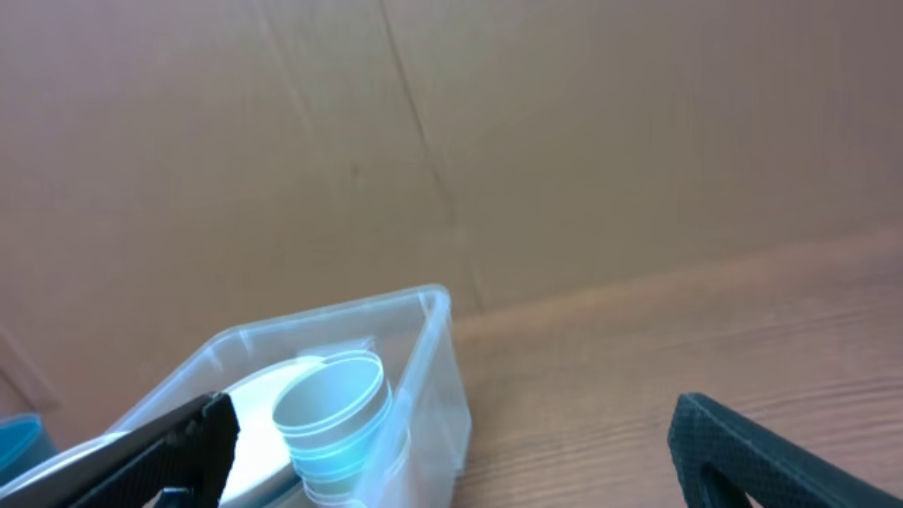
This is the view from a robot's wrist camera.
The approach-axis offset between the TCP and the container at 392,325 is 0.319 m.
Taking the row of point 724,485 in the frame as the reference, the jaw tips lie above it.
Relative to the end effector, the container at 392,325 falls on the left.
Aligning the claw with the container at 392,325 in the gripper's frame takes 0.057 m left and 0.188 m down.
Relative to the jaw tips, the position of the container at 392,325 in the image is higher.
